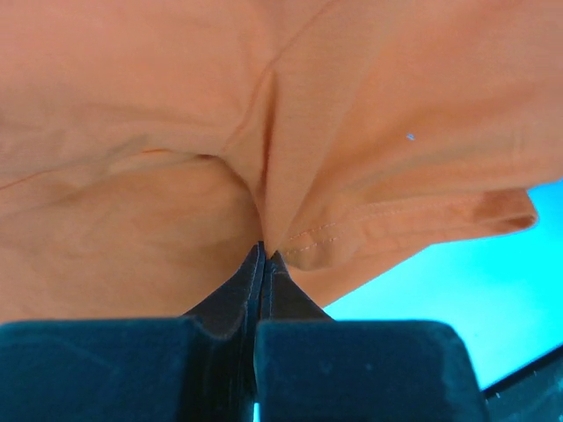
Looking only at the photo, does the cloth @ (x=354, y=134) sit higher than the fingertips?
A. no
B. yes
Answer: B
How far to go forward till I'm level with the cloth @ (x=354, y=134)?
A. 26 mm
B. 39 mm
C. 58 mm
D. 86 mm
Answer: B
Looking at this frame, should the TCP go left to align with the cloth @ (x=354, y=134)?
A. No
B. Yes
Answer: A
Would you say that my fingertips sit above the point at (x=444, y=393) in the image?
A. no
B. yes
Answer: B
